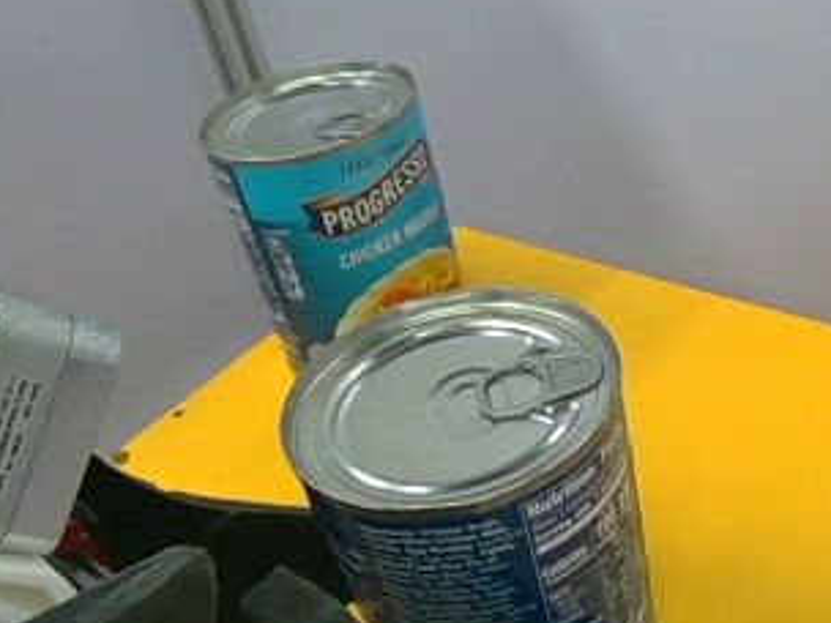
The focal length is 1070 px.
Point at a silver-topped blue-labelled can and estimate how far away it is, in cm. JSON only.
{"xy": [326, 178], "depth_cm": 38.4}
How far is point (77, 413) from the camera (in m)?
0.180
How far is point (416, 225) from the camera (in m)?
0.417
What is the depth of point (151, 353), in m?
0.865
